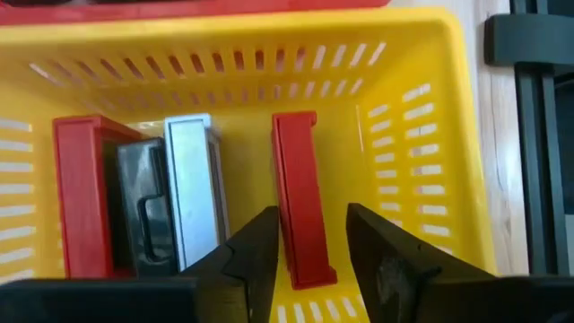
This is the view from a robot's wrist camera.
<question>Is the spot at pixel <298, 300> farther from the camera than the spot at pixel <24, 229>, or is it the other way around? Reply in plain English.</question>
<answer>In this photo, of the spot at pixel <298, 300> and the spot at pixel <24, 229>, the more distant one is the spot at pixel <298, 300>.</answer>
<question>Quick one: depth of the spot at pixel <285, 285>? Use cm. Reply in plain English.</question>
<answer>The spot at pixel <285, 285> has a depth from the camera of 13.2 cm.</answer>
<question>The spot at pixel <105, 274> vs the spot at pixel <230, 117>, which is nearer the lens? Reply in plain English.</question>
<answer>For the spot at pixel <105, 274> versus the spot at pixel <230, 117>, closer to the camera is the spot at pixel <105, 274>.</answer>
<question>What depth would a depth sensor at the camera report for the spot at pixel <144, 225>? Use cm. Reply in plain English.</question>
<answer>The distance between the lens and the spot at pixel <144, 225> is 9.7 cm.</answer>
